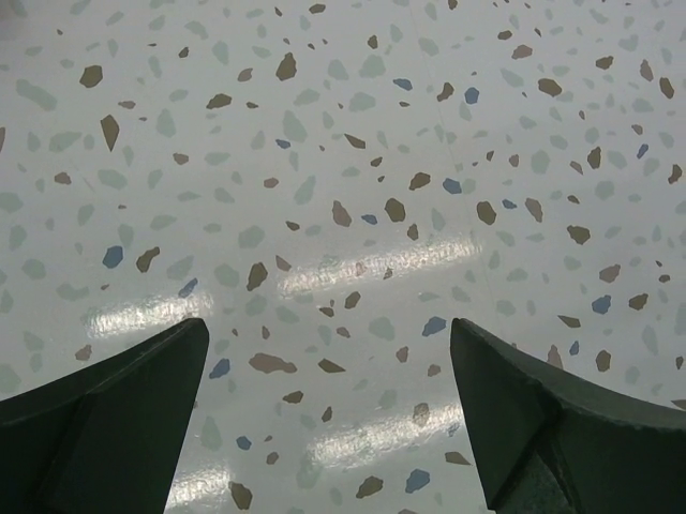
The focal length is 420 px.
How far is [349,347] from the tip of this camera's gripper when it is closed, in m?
0.14

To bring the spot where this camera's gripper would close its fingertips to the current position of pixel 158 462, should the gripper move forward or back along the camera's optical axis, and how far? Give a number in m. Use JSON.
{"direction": "back", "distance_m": 0.039}

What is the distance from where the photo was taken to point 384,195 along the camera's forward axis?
31.0 cm

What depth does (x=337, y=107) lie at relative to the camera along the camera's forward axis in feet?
1.04

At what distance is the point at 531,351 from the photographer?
303 millimetres

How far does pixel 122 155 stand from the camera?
0.951 feet

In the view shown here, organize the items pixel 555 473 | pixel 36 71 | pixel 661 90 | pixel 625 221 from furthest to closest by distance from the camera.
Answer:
pixel 661 90 → pixel 625 221 → pixel 36 71 → pixel 555 473

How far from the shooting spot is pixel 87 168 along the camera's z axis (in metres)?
0.28

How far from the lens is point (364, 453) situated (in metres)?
0.27

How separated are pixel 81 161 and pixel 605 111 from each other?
0.41m

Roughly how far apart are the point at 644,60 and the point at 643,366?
0.27m

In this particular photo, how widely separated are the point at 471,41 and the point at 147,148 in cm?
27.1

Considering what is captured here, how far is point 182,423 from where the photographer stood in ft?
0.41

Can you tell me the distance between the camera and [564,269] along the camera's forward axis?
31.8 cm

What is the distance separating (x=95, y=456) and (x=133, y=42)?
0.32 metres

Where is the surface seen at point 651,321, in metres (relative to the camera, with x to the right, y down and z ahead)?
(0.233, 0.048, 0.320)

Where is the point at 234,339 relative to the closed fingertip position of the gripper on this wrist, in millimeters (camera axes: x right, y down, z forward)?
(-69, 28, 128)

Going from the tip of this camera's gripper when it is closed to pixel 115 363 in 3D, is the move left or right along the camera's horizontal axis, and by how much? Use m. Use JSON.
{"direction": "left", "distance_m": 0.048}

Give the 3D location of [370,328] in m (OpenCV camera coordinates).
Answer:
(0.014, 0.047, 0.290)

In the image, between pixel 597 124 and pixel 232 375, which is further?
pixel 597 124

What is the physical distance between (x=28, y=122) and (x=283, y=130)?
17.5 cm

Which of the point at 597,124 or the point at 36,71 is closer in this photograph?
the point at 36,71

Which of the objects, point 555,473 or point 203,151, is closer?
point 555,473

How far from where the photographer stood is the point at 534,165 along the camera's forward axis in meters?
0.33

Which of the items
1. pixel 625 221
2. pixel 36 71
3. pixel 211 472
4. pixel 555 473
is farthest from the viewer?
pixel 625 221

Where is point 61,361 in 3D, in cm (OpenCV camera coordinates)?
(-18.2, 6.4, 26.0)

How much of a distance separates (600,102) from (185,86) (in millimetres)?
338
